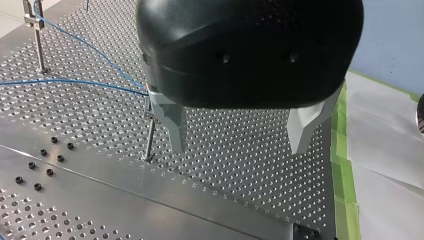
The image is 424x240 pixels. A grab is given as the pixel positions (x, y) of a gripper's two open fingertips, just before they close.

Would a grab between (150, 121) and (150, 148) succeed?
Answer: Yes

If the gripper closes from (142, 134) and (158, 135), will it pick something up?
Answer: Yes

